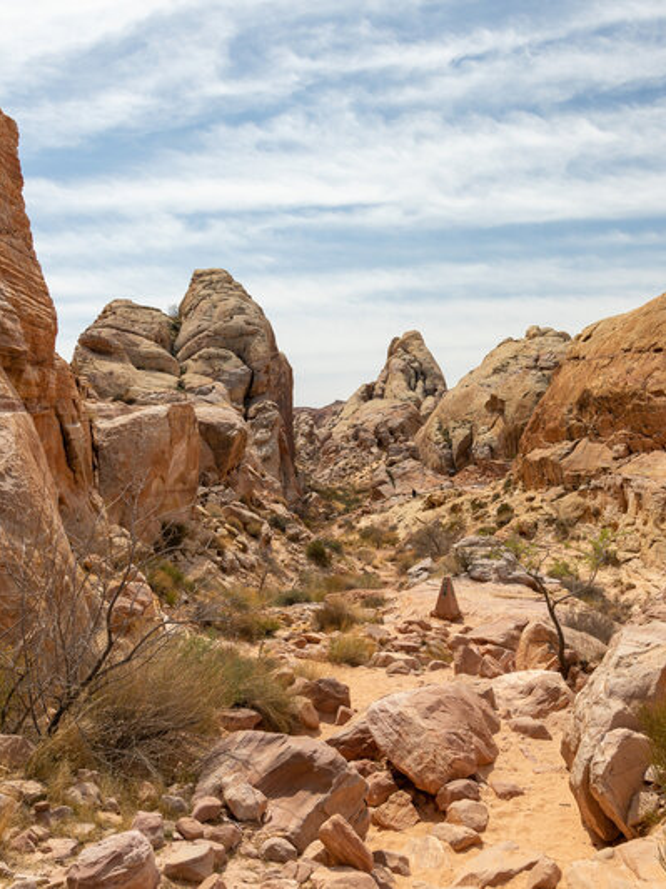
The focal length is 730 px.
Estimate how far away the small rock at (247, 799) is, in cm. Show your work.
Edge pixels: (222, 799), (267, 800)
Physical size ~ 29.2 cm
Size in the image = sqrt((267 - 222)**2 + (800 - 799)**2) = 45 px
Depth = focal length * physical size / size in the image = 730 * 29.2 / 45 = 473.7 cm
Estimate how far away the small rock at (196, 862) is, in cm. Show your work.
Edge pixels: (158, 862), (225, 862)
Physical size ~ 35.9 cm
Size in the image = 225 - 158 = 67 px
Depth = focal length * physical size / size in the image = 730 * 35.9 / 67 = 391.1 cm
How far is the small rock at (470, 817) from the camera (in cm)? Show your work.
Edge pixels: (445, 815), (489, 815)
Physical size ~ 34.0 cm
Size in the image = 489 - 445 = 44 px
Depth = focal length * physical size / size in the image = 730 * 34.0 / 44 = 564.1 cm
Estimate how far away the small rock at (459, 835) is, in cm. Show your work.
Edge pixels: (435, 824), (478, 846)
Physical size ~ 34.7 cm
Size in the image = sqrt((478 - 435)**2 + (846 - 824)**2) = 48 px
Depth = focal length * physical size / size in the image = 730 * 34.7 / 48 = 527.7 cm
